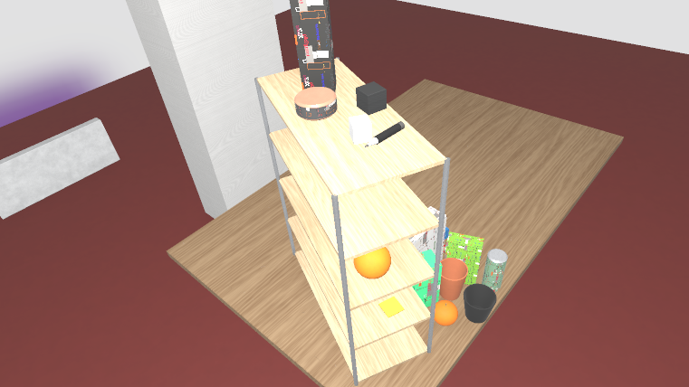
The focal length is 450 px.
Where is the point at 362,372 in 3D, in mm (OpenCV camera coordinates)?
(46, 453, 1118)

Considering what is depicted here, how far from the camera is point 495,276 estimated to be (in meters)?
1.236

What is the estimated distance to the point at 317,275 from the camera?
3.860 feet

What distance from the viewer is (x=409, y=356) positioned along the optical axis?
114.1 centimetres

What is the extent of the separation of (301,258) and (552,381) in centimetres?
134.5

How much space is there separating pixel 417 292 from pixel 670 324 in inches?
66.94

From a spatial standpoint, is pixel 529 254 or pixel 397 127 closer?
pixel 397 127

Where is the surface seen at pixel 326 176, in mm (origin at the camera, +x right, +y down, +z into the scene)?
(-30, -28, 751)

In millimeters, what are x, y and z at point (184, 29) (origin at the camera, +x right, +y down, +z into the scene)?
(-740, -757, 2082)

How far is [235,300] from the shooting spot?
1.330 metres

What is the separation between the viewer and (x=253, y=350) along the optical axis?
2194 millimetres

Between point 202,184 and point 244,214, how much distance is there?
126.7cm

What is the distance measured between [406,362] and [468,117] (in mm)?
1242

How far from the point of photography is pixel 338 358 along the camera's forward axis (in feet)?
3.806

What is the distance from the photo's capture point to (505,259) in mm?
1206

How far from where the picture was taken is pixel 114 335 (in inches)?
91.48

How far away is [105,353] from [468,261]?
1950 millimetres

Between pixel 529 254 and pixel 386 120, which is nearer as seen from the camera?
pixel 386 120

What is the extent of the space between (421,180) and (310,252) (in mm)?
643

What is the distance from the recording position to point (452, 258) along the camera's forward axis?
126.0cm
